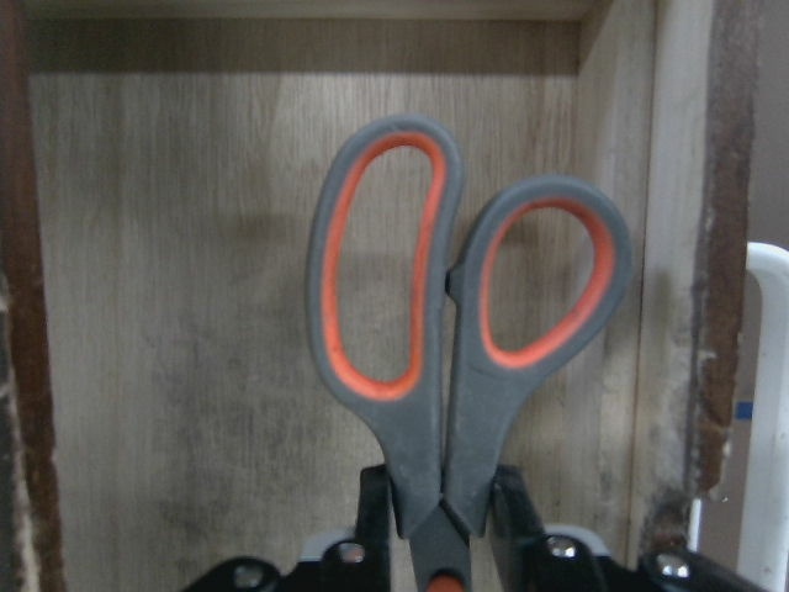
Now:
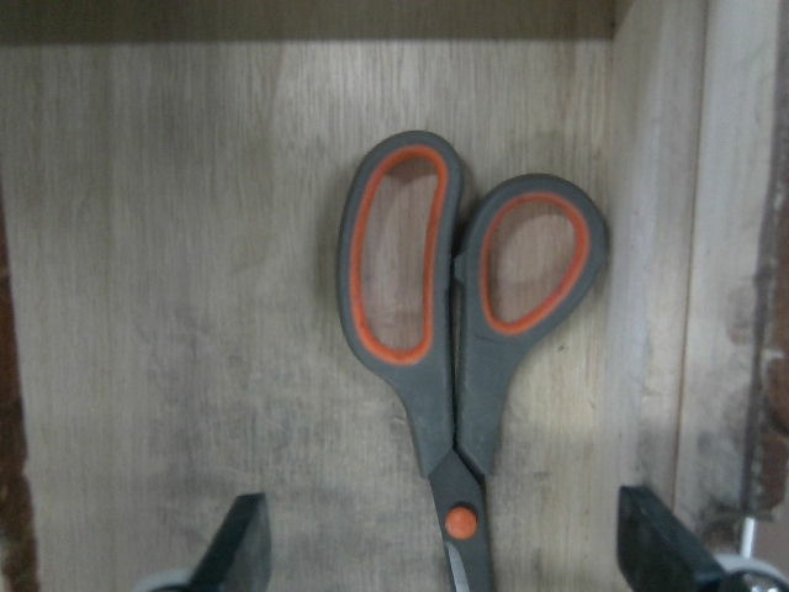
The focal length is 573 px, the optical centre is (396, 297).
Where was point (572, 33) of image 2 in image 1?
[542, 70]
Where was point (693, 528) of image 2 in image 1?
[647, 510]
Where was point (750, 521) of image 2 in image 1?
[697, 503]
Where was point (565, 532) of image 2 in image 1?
hidden
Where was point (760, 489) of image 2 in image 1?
[698, 472]
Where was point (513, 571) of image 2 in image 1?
[490, 559]
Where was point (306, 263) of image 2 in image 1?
[300, 274]
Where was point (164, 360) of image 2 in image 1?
[168, 363]
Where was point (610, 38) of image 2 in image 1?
[575, 75]
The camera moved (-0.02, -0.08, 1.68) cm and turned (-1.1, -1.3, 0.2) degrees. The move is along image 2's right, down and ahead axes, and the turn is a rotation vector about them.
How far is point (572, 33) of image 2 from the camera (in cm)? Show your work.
Match in image 1: (542, 70)
Lens distortion: small
Corrected for the turn = (542, 70) rotated by (1.1, 1.3, -0.2) degrees = (556, 55)
Shift in y = 55 - 33 = 22 px
Pixels from centre = 55 - 297 = -242 px
Depth = (focal length * move down - pixels from centre * move ahead) / shift = (573 * (-0.08) - (-242) * 1.68) / 22 = (-45.84 - (-406.56)) / 22 = 360.72 / 22 = 16.4 cm
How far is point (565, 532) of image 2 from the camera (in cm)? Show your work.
Match in image 1: hidden, so can't triangulate
Depth: about 18.5 cm
